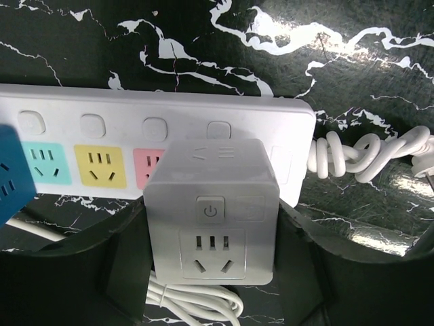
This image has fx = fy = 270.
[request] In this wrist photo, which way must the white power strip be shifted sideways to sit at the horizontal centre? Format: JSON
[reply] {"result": "right"}
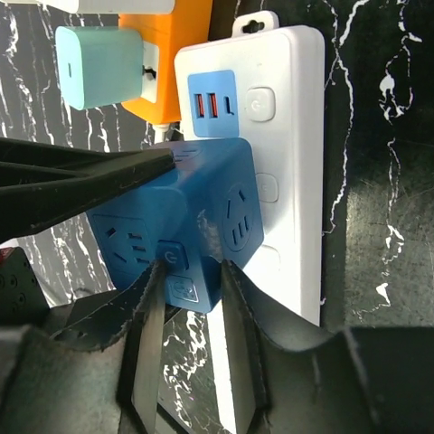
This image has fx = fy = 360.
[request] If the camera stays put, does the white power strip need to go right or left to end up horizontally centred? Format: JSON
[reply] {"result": "left"}
